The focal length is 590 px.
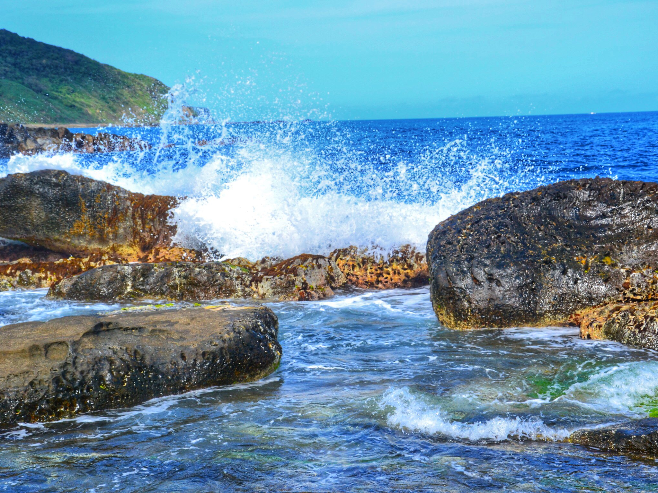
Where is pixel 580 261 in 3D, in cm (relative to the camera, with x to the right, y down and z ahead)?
(258, 15, 611)

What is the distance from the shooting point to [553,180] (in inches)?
784

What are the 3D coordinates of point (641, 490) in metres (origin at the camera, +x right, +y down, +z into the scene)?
(1.51, 1.19, 2.89)

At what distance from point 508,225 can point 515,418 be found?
3098 mm

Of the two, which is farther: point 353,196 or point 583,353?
point 353,196

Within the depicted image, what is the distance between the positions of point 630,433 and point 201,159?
17.4m

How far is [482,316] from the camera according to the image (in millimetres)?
6118

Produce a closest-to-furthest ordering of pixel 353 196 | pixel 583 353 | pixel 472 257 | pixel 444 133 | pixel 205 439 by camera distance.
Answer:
pixel 205 439
pixel 583 353
pixel 472 257
pixel 353 196
pixel 444 133

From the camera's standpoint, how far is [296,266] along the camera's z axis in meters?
8.01

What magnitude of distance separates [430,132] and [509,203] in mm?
60084

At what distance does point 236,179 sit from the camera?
11.4 meters

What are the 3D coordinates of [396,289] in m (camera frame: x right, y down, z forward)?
(0.96, 0.60, 8.33)

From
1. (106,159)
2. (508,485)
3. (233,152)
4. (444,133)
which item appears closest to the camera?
(508,485)

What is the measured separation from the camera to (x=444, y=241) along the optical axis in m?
6.62

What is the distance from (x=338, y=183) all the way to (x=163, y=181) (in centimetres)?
516

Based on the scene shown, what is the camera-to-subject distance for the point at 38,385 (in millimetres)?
4031

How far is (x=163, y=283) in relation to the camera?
7801 millimetres

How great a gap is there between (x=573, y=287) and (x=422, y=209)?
4140 mm

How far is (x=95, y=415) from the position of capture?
4071mm

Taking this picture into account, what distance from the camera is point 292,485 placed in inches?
118

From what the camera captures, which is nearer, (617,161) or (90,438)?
(90,438)

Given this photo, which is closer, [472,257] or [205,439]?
[205,439]

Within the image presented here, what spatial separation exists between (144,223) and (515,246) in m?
6.33
